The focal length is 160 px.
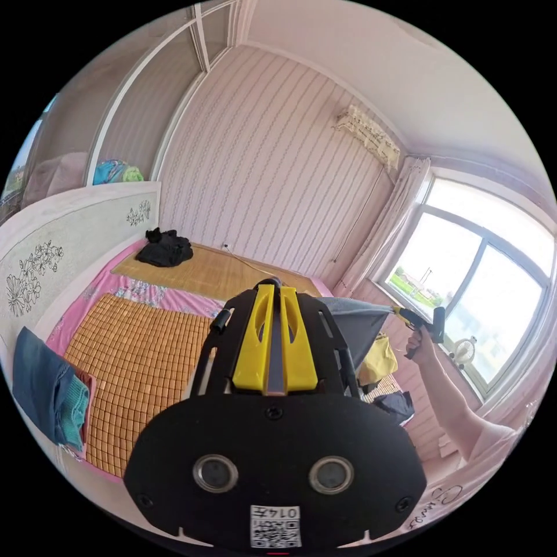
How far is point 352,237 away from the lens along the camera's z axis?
233.3cm

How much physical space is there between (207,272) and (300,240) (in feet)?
4.38

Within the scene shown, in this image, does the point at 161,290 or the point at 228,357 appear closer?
the point at 228,357

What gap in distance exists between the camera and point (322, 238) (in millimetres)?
2254

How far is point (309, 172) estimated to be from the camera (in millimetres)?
1718

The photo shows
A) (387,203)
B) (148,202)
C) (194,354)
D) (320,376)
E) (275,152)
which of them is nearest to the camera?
(320,376)

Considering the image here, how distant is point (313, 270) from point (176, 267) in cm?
188.4

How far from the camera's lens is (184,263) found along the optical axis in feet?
4.37

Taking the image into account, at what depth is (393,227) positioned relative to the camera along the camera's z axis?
189.9 cm

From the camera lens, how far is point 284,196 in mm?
1819

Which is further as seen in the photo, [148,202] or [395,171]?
[395,171]

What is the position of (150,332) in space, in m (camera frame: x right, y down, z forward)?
(-0.668, 0.247, 0.653)

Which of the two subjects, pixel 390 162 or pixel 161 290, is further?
pixel 390 162

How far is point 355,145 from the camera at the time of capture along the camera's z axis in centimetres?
158.6

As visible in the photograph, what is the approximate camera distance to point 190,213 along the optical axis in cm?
160.7

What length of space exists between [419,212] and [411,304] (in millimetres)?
1385

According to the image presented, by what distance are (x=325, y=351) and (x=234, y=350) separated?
0.140 feet

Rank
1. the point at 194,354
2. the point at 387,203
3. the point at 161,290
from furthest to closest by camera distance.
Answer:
1. the point at 387,203
2. the point at 161,290
3. the point at 194,354

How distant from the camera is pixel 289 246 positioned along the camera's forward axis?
220.4 cm

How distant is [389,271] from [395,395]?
1876mm

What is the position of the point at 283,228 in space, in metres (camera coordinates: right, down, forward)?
(0.018, -0.721, 2.045)

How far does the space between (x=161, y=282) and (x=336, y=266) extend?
235.7cm

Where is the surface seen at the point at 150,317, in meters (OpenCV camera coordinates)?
(-0.725, 0.182, 0.722)
